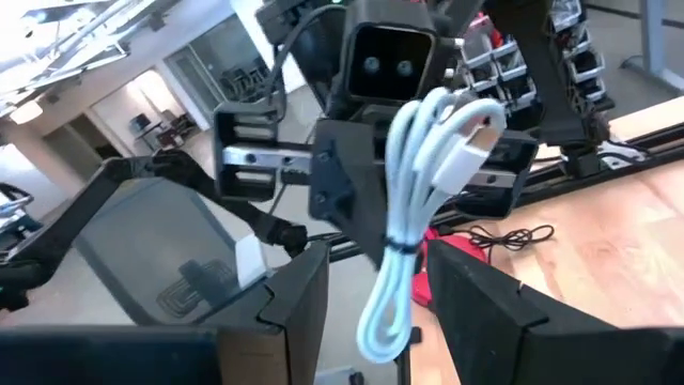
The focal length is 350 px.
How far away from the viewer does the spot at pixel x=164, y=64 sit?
5.194 metres.
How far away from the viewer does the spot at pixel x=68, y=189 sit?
5.162 metres.
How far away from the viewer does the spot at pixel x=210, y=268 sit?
1.343 metres.
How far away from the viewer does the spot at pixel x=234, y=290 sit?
1.413 metres.
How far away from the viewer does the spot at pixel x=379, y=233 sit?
0.147 metres.
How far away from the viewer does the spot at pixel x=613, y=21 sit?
3.018 metres.
